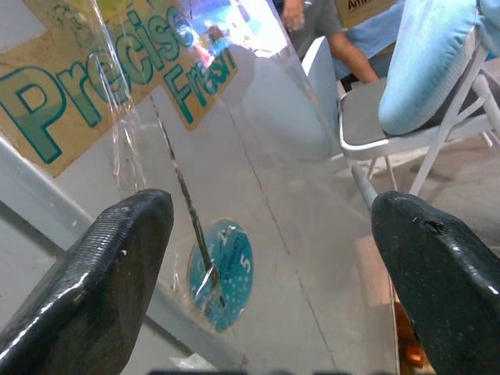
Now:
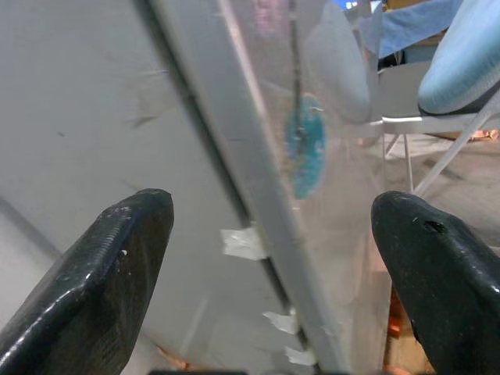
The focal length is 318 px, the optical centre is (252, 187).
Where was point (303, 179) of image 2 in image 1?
[235, 297]
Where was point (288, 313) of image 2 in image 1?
out of view
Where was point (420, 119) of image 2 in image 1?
[387, 141]
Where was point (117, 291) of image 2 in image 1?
on the gripper
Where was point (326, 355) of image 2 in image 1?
out of view
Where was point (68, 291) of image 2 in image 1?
on the gripper
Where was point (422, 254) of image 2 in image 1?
on the gripper
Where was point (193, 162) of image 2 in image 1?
hidden
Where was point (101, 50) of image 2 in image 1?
out of view
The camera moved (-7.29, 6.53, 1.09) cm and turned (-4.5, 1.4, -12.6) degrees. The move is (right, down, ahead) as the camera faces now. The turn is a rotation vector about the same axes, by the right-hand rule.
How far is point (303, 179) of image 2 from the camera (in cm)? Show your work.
In image 1: (235, 297)
Lens distortion: small
Without the rotation = (235, 297) rotated by (4.5, -1.4, 12.6) degrees = (207, 263)
Shift in x = 207 - 303 = -96 px
Pixels from centre = 207 - 252 = -45 px
Depth = (focal length * move right - pixels from centre * move ahead) / shift = (318 * (-7.29) - (-45) * 1.09) / (-96) = (-2318.22 - (-49.05)) / (-96) = -2269.17 / (-96) = 23.6 cm
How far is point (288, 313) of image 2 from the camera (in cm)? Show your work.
In image 1: out of view, so can't triangulate
Depth ≈ 30.6 cm
